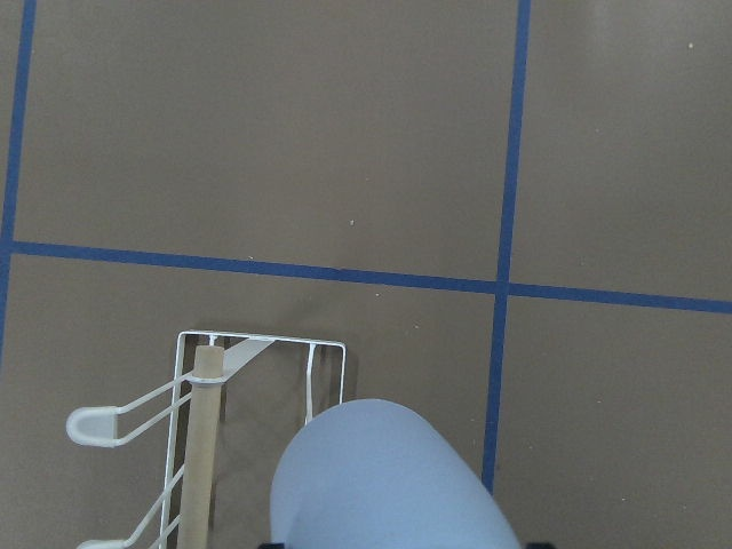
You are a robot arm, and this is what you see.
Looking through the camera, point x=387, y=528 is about 12.8cm away.
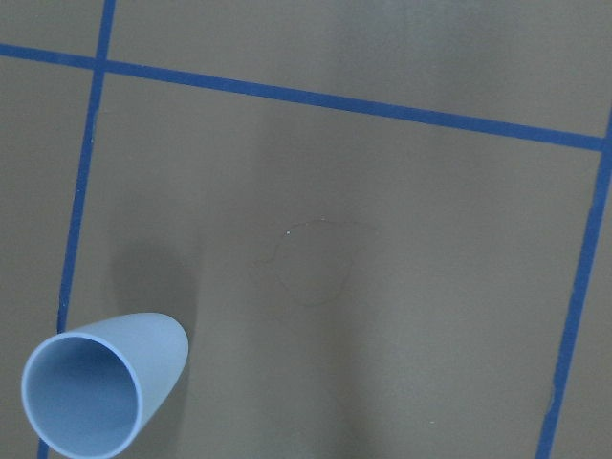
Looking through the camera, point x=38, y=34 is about 36.9cm away.
